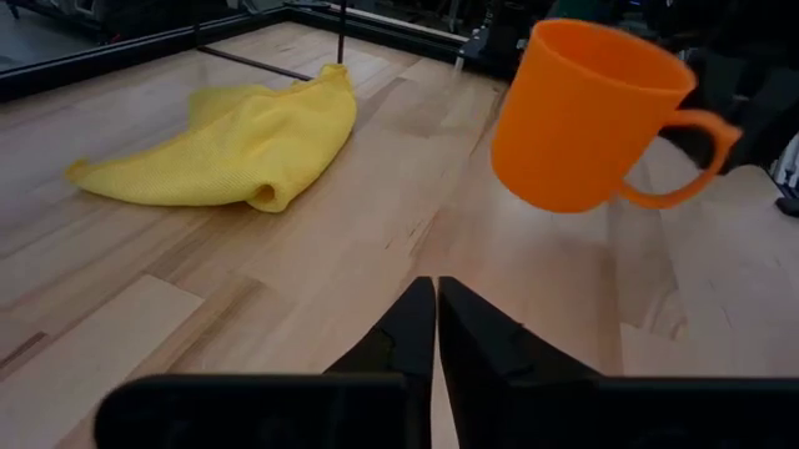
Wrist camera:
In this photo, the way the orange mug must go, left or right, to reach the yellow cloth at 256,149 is left.
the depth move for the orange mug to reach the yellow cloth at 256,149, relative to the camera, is farther
